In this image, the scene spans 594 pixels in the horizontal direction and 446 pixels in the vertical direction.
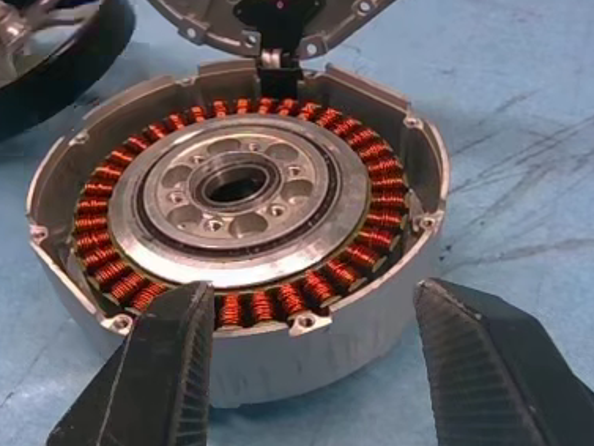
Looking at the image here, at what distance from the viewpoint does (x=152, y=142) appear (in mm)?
163

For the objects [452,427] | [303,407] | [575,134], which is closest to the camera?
[452,427]

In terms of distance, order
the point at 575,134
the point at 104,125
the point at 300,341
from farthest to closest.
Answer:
the point at 575,134
the point at 104,125
the point at 300,341

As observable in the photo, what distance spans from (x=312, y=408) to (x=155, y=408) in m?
0.076

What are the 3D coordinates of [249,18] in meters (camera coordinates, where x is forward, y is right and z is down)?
(0.166, -0.013, -0.054)

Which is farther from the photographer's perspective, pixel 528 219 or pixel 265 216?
pixel 528 219

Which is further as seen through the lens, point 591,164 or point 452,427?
point 591,164

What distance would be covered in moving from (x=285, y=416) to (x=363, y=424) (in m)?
0.016

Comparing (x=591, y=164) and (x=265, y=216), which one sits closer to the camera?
(x=265, y=216)

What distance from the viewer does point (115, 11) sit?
8.01 inches

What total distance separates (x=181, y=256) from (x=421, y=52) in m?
0.136

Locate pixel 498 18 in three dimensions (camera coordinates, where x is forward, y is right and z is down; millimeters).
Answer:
(239, 75, -76)

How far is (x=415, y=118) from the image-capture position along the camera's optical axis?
15.3 centimetres

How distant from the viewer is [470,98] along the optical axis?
0.678 ft

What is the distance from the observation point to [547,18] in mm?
238

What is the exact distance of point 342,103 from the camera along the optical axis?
0.167 m

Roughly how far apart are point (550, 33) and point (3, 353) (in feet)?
0.682

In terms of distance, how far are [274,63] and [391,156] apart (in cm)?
4.3

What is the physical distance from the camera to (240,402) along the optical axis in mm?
123

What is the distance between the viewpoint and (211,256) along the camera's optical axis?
130 mm

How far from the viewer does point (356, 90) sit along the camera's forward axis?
0.537 feet

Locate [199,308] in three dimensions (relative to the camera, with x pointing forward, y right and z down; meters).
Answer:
(0.084, -0.013, 0.012)

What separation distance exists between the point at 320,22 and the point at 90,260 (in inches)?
3.36
